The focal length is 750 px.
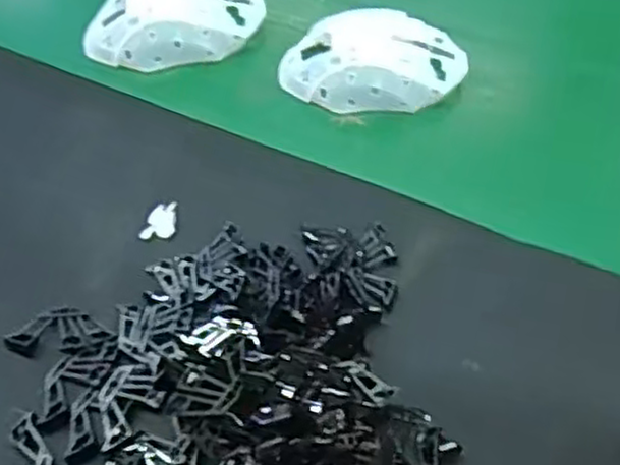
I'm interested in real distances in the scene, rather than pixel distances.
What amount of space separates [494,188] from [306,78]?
0.607 metres

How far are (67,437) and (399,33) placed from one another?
29.3 cm

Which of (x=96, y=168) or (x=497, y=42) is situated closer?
(x=96, y=168)

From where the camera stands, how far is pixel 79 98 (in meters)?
0.468

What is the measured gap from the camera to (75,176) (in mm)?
440

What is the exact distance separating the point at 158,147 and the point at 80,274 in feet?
0.278

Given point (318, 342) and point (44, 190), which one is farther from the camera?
point (44, 190)

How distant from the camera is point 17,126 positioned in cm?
46.5

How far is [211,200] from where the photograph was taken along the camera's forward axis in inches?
16.46

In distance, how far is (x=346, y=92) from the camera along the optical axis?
1.513 ft

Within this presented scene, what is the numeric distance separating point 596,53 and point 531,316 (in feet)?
1.983

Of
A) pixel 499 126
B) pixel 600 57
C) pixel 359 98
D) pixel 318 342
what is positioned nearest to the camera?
pixel 318 342

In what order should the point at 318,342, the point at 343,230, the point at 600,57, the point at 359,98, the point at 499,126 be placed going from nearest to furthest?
1. the point at 318,342
2. the point at 343,230
3. the point at 359,98
4. the point at 600,57
5. the point at 499,126

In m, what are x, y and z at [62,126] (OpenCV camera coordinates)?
(-0.148, -0.064, 0.458)

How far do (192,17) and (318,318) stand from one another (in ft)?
0.737

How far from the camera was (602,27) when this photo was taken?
85.1 cm

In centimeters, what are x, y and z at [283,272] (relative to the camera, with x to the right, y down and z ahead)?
(-1.3, 2.0, 38.9)

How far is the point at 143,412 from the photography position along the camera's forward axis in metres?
0.364

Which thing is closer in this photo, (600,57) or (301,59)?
(301,59)

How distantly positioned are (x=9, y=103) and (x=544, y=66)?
0.674m

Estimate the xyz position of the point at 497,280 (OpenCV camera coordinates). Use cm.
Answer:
(9.8, 2.5, 38.4)

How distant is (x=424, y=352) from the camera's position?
1.220ft

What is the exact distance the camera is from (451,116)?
472 millimetres
